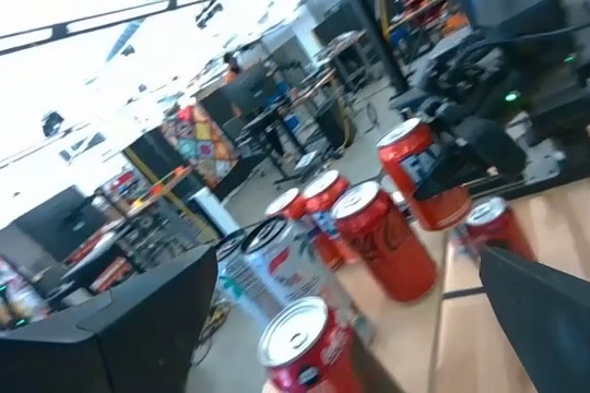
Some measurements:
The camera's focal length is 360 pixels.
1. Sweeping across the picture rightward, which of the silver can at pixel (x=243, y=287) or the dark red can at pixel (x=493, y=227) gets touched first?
The silver can.
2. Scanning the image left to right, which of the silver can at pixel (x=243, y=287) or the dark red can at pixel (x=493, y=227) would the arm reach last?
The dark red can.
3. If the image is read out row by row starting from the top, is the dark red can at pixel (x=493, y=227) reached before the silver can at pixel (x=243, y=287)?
Yes.
